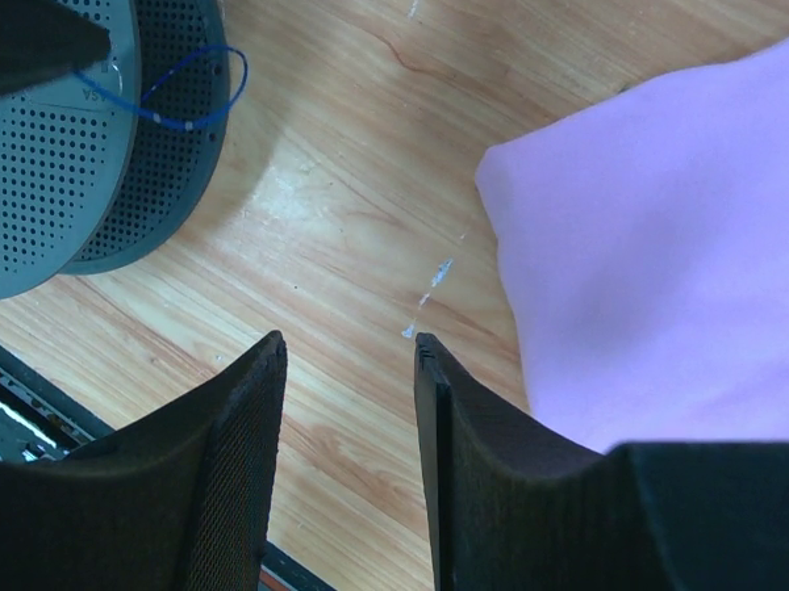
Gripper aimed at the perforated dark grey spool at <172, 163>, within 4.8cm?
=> no
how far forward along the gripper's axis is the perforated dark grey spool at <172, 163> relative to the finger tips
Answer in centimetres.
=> 13.7cm
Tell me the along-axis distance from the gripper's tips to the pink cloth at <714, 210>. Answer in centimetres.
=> 6.1cm
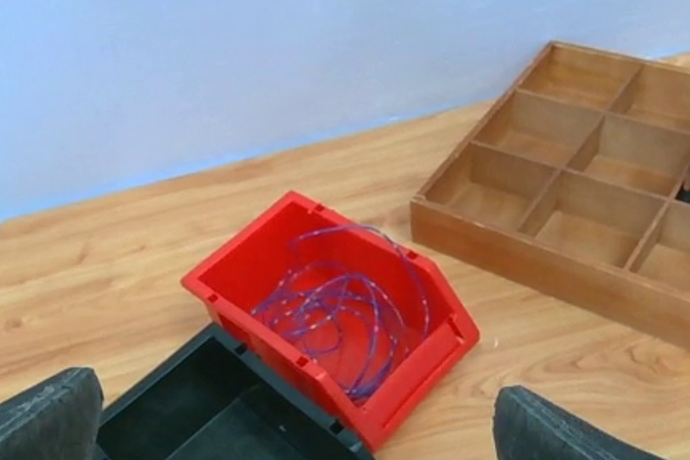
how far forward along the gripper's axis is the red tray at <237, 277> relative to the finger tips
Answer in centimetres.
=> 27.9cm
